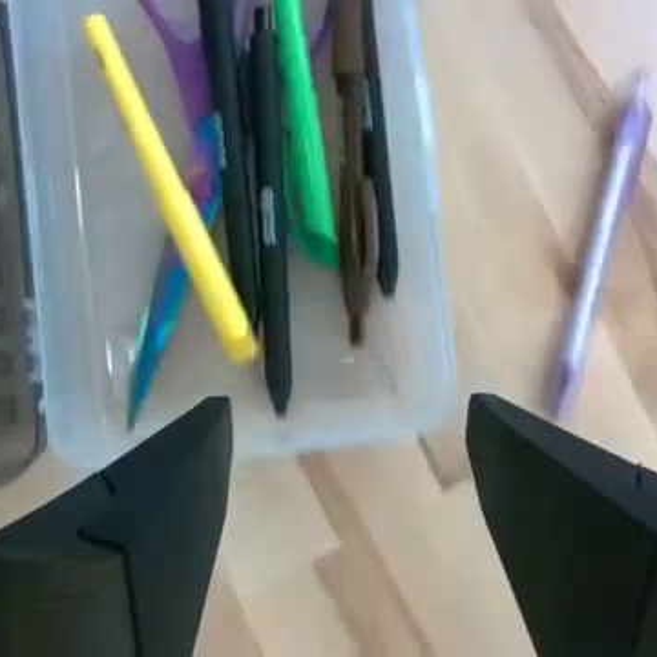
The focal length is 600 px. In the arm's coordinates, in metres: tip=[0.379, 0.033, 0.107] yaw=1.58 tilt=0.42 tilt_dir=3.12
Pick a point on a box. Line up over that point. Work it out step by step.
Box: at (362, 393)
Going straight down, the gripper lands at: (330, 396)
Offset right in the image ~ 0.012 m
Offset up in the image ~ 0.001 m
Image right, in the arm's axes = (cos(yaw), sin(yaw)) = (cos(1.58), sin(1.58)) = (-0.009, 1.000)
Image up, in the arm's axes = (-sin(yaw), cos(yaw)) = (-1.000, -0.009)
Move = offset right * image right + offset up * image up = 0.012 * (-0.009, 1.000) + 0.001 * (-1.000, -0.009) = (-0.001, 0.012) m
Target = tip + move = (0.379, 0.033) + (-0.001, 0.012) = (0.378, 0.045) m
Length of the move = sqrt((-0.001)**2 + 0.012**2) = 0.012 m
Already lined up (within 0.02 m)? 0.012 < 0.02, so yes
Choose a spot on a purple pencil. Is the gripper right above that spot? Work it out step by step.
Purple pencil: at (597, 238)
Going straight down, the gripper lands at: (330, 396)
Offset right in the image ~ 0.107 m
Offset up in the image ~ 0.063 m
Image right, in the arm's axes = (cos(yaw), sin(yaw)) = (cos(1.58), sin(1.58)) = (-0.009, 1.000)
Image up, in the arm's axes = (-sin(yaw), cos(yaw)) = (-1.000, -0.009)
Move = offset right * image right + offset up * image up = 0.107 * (-0.009, 1.000) + 0.063 * (-1.000, -0.009) = (-0.064, 0.106) m
Target = tip + move = (0.379, 0.033) + (-0.064, 0.106) = (0.315, 0.139) m
Length of the move = sqrt((-0.064)**2 + 0.106**2) = 0.124 m
Lined up (within 0.02 m)? 0.124 >= 0.02, so no
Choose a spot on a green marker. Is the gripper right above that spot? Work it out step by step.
Green marker: at (305, 146)
Going straight down, the gripper lands at: (330, 396)
Offset right in the image ~ -0.011 m
Offset up in the image ~ 0.090 m
Image right, in the arm's axes = (cos(yaw), sin(yaw)) = (cos(1.58), sin(1.58)) = (-0.009, 1.000)
Image up, in the arm's axes = (-sin(yaw), cos(yaw)) = (-1.000, -0.009)
Move = offset right * image right + offset up * image up = -0.011 * (-0.009, 1.000) + 0.090 * (-1.000, -0.009) = (-0.090, -0.012) m
Target = tip + move = (0.379, 0.033) + (-0.090, -0.012) = (0.289, 0.021) m
Length of the move = sqrt((-0.090)**2 + (-0.012)**2) = 0.091 m
Lined up (within 0.02 m)? 0.091 >= 0.02, so no
